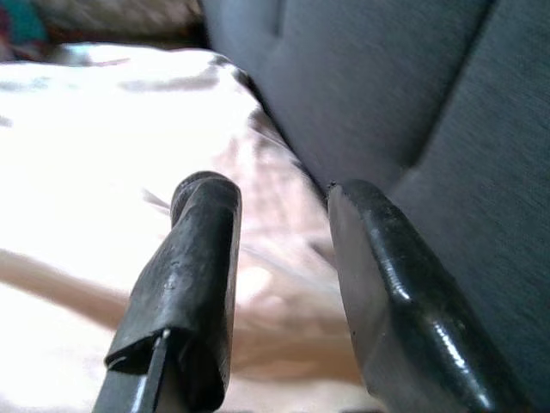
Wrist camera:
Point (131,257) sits 20.0 cm from the camera.
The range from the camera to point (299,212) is 26.7 cm.
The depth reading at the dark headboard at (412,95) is 20.0 cm.
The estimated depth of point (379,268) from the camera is 6.2 cm.
